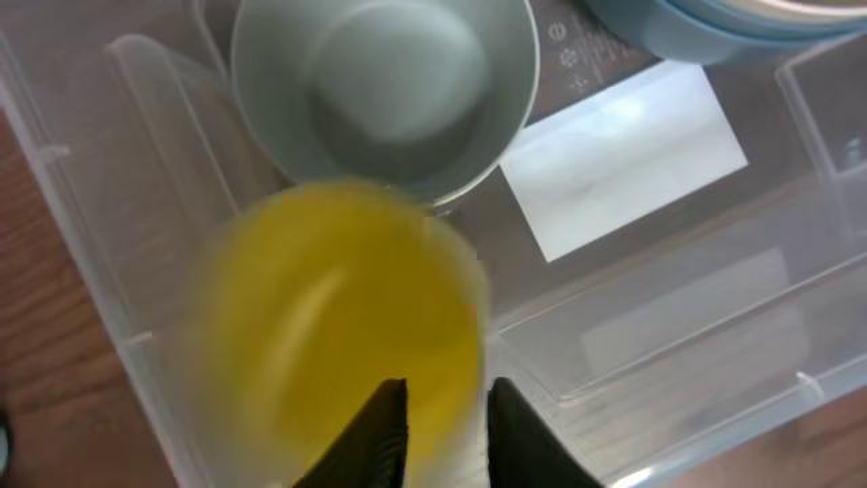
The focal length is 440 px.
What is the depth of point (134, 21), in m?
0.244
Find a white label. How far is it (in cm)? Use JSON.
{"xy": [623, 155], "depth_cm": 23.7}
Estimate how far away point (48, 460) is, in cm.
24.5
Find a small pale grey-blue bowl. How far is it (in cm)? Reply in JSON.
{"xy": [379, 82], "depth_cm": 21.8}
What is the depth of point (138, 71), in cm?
14.9
